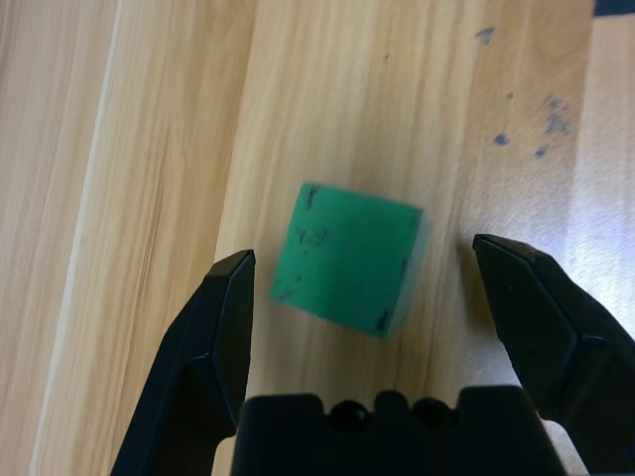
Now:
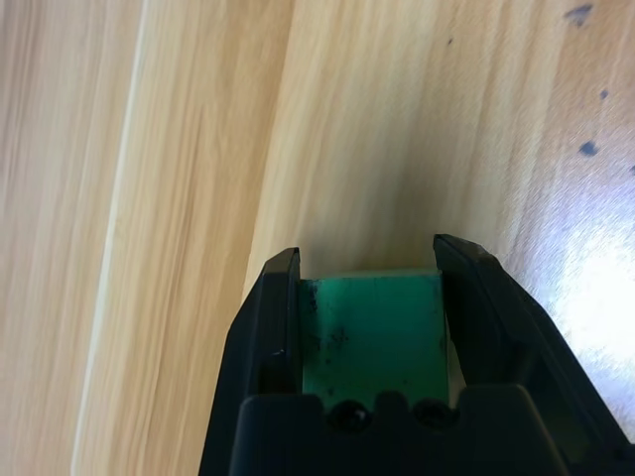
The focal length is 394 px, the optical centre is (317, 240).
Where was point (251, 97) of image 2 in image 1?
[215, 109]
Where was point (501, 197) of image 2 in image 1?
[436, 183]
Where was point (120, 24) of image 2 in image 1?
[92, 48]
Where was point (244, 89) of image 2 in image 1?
[209, 102]
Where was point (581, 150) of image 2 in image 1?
[496, 140]
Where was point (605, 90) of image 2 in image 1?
[510, 93]
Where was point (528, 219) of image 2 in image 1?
[459, 201]
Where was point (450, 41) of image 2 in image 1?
[387, 56]
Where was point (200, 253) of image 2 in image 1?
[168, 252]
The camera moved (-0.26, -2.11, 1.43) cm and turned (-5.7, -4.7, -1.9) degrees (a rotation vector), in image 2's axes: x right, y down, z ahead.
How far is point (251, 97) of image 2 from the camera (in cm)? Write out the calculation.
Match in image 1: (215, 109)
Lens distortion: small
Corrected for the turn = (215, 109) rotated by (5.7, 4.7, 1.9) degrees = (251, 64)
Shift in y = 64 − 97 = -33 px
Pixels from centre = 64 − 240 = -176 px
Depth = (focal length × move down − pixels from centre × move ahead) ÷ shift = (394 × (-2.11) − (-176) × 1.43) ÷ (-33) = (-831.34 − (-251.68)) ÷ (-33) = -579.66 ÷ (-33) = 17.6 cm
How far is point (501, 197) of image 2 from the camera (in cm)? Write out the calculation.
Match in image 1: (436, 183)
Lens distortion: small
Corrected for the turn = (436, 183) rotated by (5.7, 4.7, 1.9) degrees = (478, 145)
Shift in y = 145 − 197 = -52 px
Pixels from centre = 145 − 240 = -95 px
Depth = (focal length × move down − pixels from centre × move ahead) ÷ shift = (394 × (-2.11) − (-95) × 1.43) ÷ (-52) = (-831.34 − (-135.85)) ÷ (-52) = -695.49 ÷ (-52) = 13.4 cm
